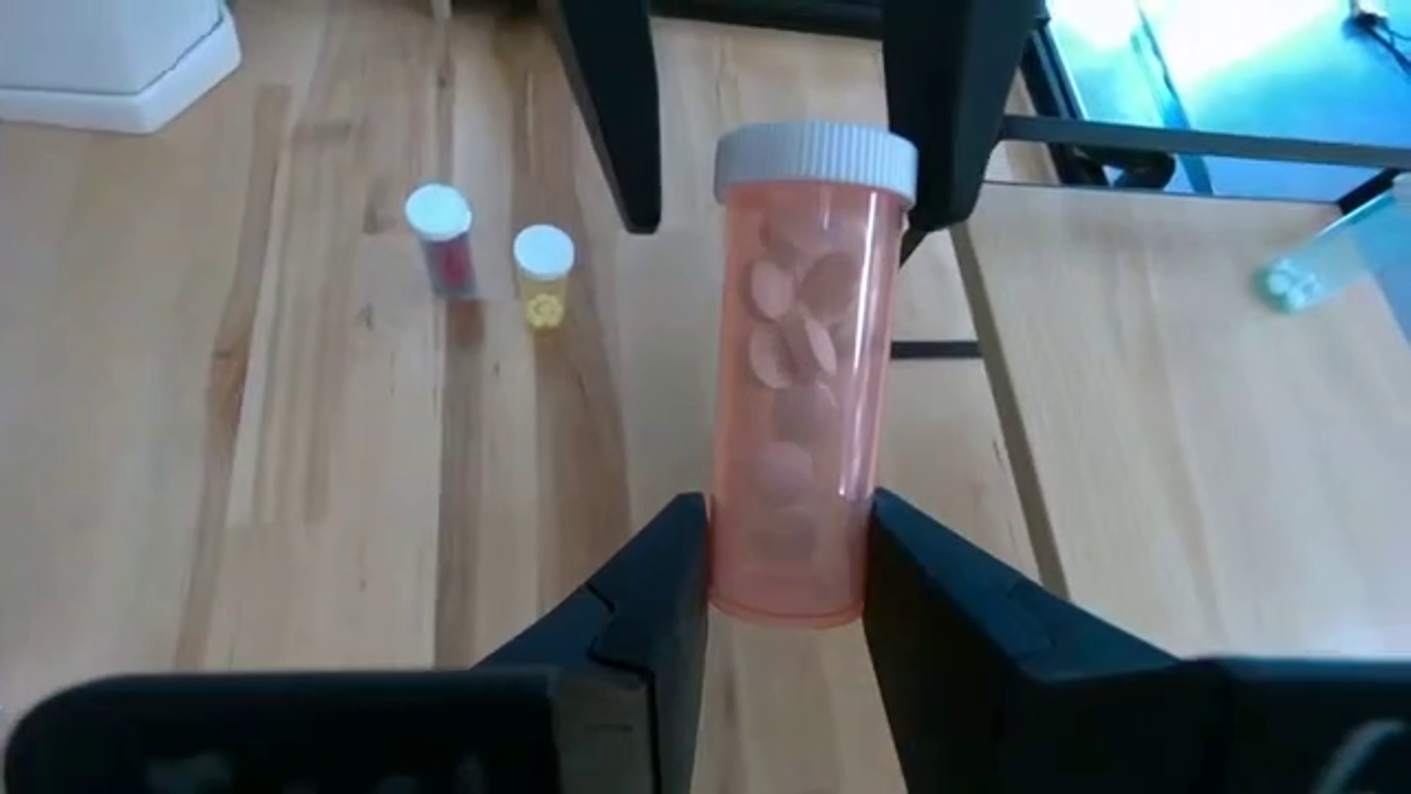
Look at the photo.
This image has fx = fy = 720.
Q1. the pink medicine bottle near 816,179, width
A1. 24 mm

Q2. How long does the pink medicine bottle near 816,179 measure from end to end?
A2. 69 mm

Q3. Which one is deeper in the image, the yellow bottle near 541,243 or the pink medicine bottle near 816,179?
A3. the yellow bottle

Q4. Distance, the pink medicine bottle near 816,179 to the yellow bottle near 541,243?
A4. 249 mm

